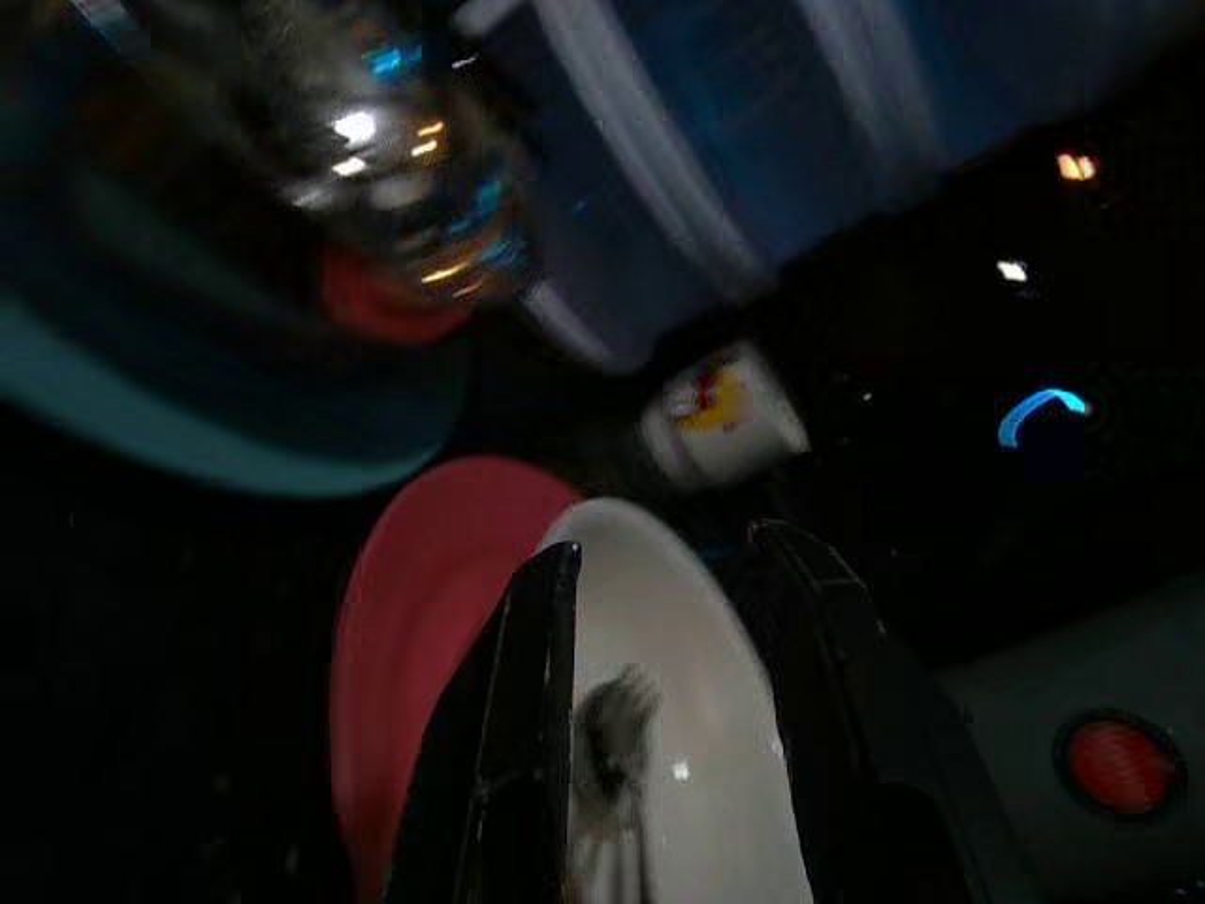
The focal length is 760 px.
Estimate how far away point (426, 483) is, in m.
0.24
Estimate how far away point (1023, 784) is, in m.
0.35
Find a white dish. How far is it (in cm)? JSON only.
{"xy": [680, 611], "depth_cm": 27.3}
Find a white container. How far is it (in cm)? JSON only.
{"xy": [722, 422], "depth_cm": 46.6}
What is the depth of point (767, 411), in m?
0.46
